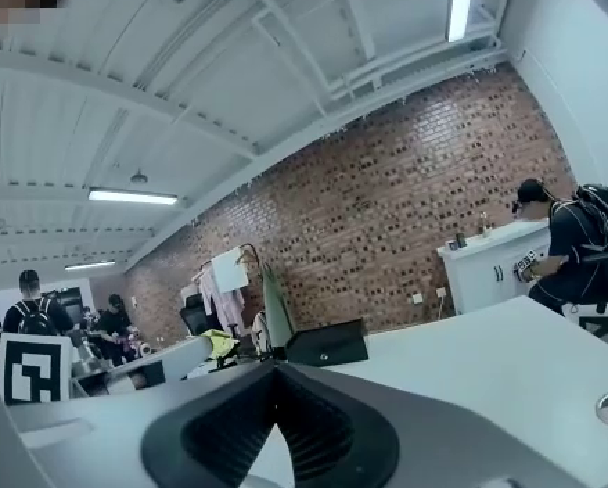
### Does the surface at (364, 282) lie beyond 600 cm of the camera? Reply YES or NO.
NO.

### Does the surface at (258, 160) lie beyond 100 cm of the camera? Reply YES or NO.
YES.

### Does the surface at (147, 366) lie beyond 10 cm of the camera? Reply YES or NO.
YES.

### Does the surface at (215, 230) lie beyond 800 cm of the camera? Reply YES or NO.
NO.

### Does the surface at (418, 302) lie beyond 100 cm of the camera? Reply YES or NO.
YES.

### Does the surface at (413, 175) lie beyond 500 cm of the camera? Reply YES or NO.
NO.

